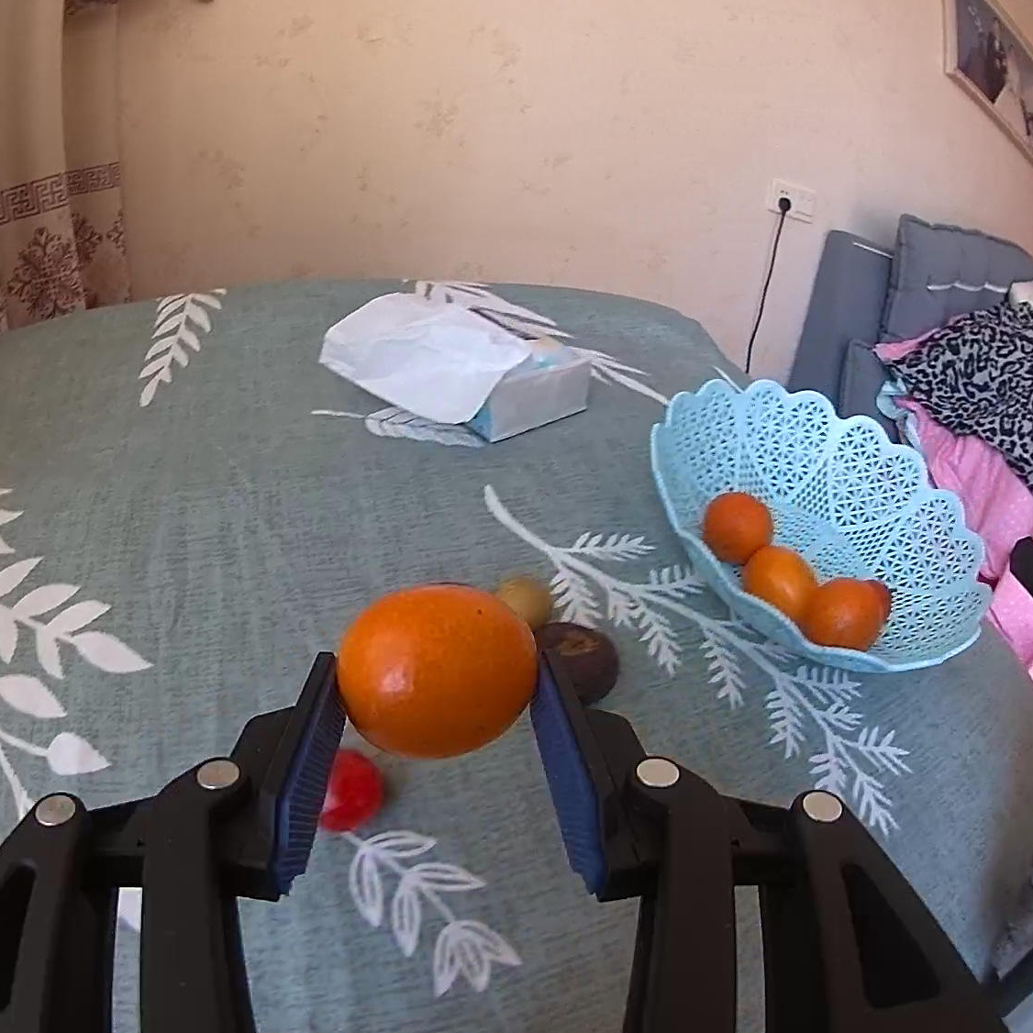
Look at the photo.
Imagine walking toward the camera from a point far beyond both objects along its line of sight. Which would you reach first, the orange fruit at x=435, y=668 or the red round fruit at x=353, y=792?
the red round fruit
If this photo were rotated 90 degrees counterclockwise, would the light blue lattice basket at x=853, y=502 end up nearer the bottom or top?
top
